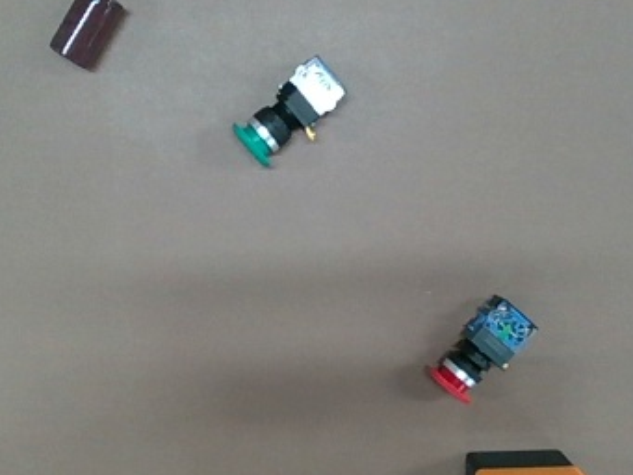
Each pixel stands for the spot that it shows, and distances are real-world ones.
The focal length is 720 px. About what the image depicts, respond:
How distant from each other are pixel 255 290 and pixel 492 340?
0.177 m

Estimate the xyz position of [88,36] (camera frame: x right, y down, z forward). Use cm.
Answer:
(-15.6, -13.7, 48.8)

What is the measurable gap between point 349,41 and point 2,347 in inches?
13.61

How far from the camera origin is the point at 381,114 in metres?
0.525

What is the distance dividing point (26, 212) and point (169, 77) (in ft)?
0.478

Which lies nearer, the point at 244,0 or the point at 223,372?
the point at 244,0

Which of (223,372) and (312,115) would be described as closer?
(312,115)

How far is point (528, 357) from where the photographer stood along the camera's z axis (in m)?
0.552

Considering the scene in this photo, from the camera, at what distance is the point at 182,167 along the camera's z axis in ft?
1.721

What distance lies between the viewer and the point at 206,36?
1.685 ft

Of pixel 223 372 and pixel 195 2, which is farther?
pixel 223 372

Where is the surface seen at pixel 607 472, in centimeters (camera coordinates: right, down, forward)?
(22.9, 18.5, 56.6)

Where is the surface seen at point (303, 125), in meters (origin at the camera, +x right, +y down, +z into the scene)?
(-0.009, -0.077, 0.498)

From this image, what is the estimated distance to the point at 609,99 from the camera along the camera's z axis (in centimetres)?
53.0

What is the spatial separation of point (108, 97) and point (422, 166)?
0.762 feet

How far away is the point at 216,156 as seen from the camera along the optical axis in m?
0.524

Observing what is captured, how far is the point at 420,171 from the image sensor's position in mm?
531

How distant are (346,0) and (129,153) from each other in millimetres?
189

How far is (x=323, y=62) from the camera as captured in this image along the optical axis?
20.43 inches

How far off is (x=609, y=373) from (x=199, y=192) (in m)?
0.342

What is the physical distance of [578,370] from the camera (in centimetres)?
55.4
